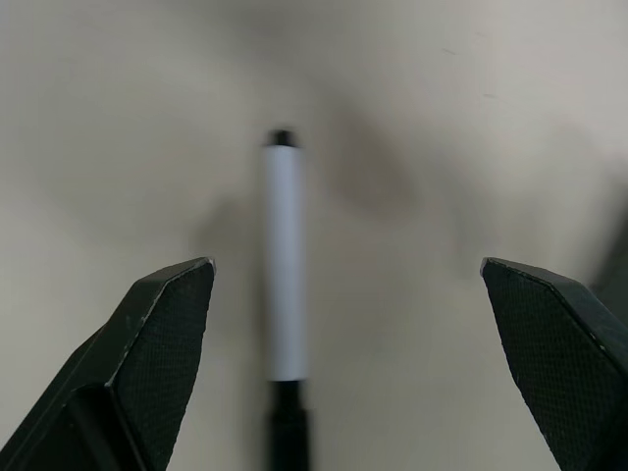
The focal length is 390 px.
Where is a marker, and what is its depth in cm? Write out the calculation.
Location: (288, 434)
Opposite edges: (268, 300), (304, 300)
Size in the image = 304 - 268 = 36 px
True size ≈ 1.0 cm
Depth = focal length * true size / size in the image = 390 * 1.0 / 36 = 10.8 cm
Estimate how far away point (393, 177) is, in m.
0.119
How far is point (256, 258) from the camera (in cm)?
11.1
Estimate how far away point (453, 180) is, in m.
0.121
